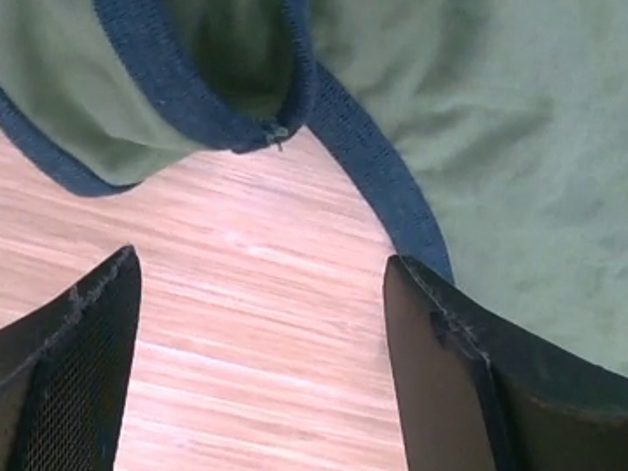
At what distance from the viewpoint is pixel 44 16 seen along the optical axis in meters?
0.17

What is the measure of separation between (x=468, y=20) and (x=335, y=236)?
80 millimetres

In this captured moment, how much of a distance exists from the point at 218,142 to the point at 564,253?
0.435 ft

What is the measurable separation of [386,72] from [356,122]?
1.8 centimetres

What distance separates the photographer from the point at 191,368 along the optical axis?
0.825 feet

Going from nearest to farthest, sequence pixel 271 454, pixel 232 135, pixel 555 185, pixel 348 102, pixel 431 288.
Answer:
pixel 431 288
pixel 232 135
pixel 348 102
pixel 555 185
pixel 271 454

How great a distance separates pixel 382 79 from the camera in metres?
0.21

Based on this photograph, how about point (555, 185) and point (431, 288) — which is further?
point (555, 185)

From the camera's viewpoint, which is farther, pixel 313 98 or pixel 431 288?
pixel 313 98

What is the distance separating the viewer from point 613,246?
243mm

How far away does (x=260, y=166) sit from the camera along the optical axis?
0.22 metres

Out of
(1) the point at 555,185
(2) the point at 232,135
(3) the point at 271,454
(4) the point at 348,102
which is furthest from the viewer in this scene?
(3) the point at 271,454

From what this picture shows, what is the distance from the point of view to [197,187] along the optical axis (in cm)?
21.7

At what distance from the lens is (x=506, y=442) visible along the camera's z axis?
78 mm

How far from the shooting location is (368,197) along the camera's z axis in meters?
0.22

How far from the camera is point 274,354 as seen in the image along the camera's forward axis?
25.2cm

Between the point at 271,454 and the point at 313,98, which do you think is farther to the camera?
the point at 271,454

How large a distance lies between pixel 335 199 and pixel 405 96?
0.04 meters

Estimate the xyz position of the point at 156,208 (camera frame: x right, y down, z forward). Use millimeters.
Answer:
(-51, -9, 219)

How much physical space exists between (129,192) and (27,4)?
0.07 m

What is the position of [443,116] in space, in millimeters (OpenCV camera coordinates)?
(40, -37, 213)

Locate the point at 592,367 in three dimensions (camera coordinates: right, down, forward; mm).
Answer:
(35, 16, 88)

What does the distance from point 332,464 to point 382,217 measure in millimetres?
113
